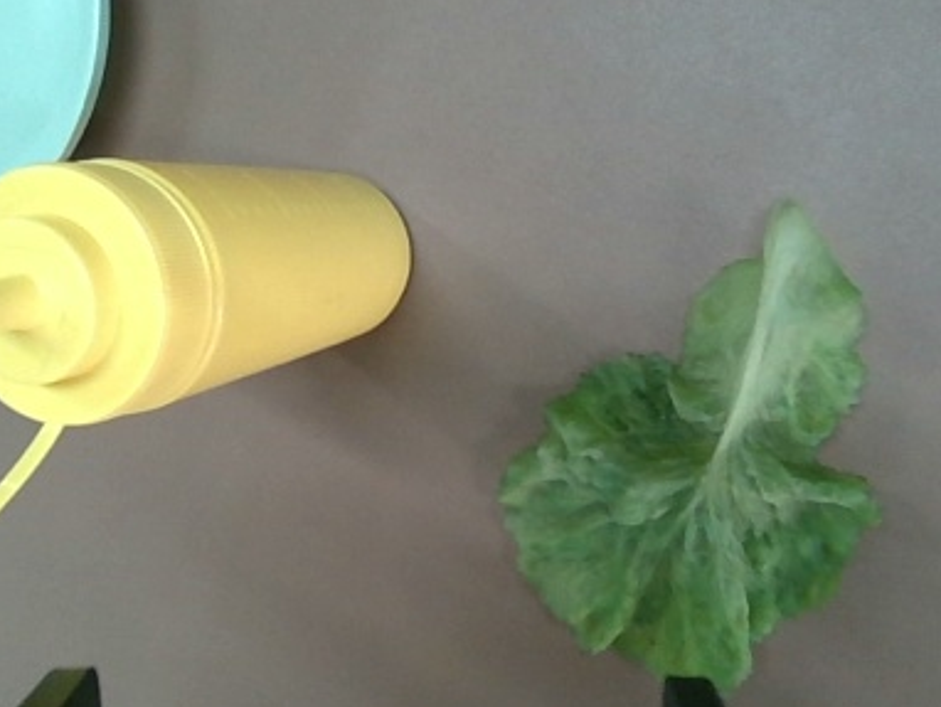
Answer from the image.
**Question:** Reading the objects left to right like words in a sentence, does the yellow squeeze bottle @ (112,284) come before or after the lettuce leaf?
**Answer:** before

**Question:** Is the lettuce leaf lost if only the right half of the frame is kept?
**Answer:** no

**Question:** If the two were slid sideways, each keeping its distance from the camera, until they overlapped in the picture, which of the yellow squeeze bottle @ (112,284) or the lettuce leaf would be on top?
**Answer:** the yellow squeeze bottle

**Question:** Suppose a depth sensor read the lettuce leaf as exactly as far away as the yellow squeeze bottle @ (112,284), and the reading for the yellow squeeze bottle @ (112,284) was accurate. Was the reading for the lettuce leaf too low or too high?
**Answer:** too low

**Question:** If the yellow squeeze bottle @ (112,284) were moved farther out on its current side of the gripper, which way would it go in the image, right or left?
**Answer:** left

